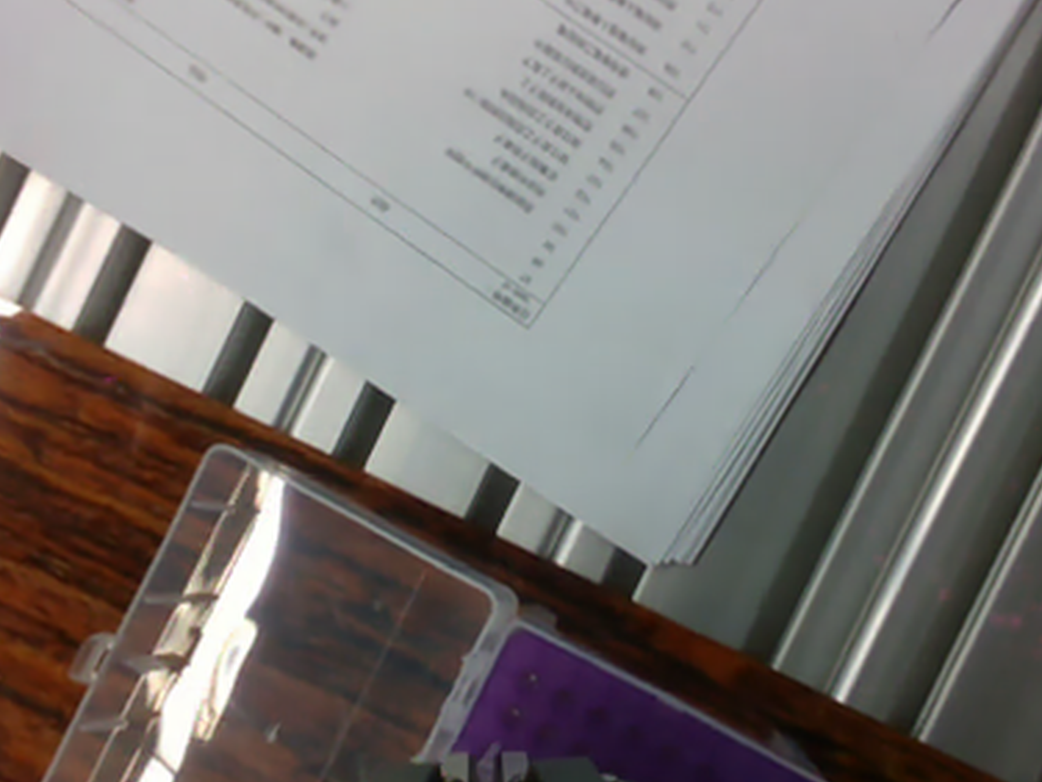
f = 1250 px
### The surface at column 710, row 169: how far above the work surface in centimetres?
0.0 cm.

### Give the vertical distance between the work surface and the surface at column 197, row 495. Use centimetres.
1.5 cm.

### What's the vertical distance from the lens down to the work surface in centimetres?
33.1 cm.

